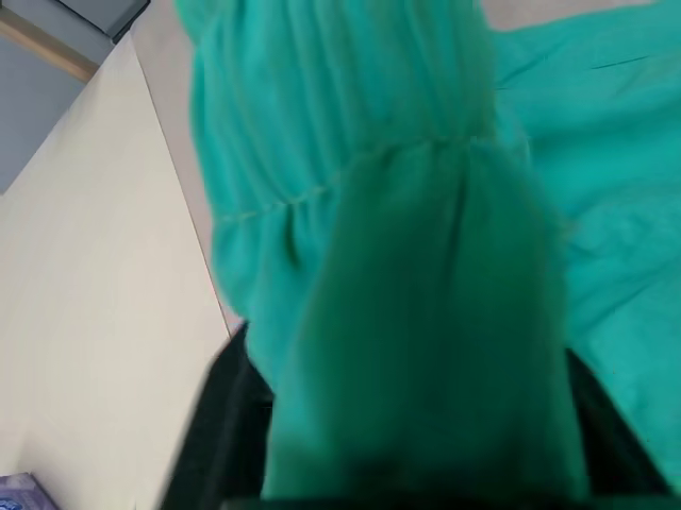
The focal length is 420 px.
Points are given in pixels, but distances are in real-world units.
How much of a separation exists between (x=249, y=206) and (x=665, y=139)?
0.195 meters

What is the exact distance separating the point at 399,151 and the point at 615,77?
190mm

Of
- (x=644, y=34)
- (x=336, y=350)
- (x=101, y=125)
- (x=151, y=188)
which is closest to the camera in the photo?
(x=336, y=350)

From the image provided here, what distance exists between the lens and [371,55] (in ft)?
0.223

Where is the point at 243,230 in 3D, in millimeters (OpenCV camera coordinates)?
(-17, -5, 75)

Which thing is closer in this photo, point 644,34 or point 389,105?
point 389,105

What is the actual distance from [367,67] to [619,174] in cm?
17.0

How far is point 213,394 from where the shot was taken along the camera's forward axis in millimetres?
65

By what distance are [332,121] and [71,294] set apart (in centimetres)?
47.7

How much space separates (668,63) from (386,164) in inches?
7.64

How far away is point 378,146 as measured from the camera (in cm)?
6.6

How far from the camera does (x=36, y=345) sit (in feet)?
1.503

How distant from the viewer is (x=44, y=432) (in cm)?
40.3

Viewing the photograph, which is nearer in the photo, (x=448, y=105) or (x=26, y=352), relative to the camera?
(x=448, y=105)

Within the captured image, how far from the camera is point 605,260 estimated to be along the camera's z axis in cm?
18.0

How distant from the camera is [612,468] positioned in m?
0.063

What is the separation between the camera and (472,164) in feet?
0.206

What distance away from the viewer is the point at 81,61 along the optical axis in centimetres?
60.5

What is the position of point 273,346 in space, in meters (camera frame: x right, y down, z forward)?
(-0.010, 0.014, 0.065)

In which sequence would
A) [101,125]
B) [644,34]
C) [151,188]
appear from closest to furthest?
[644,34]
[151,188]
[101,125]

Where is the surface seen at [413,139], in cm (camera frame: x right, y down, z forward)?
(1.2, -1.8, 6.6)

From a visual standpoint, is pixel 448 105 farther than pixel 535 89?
No
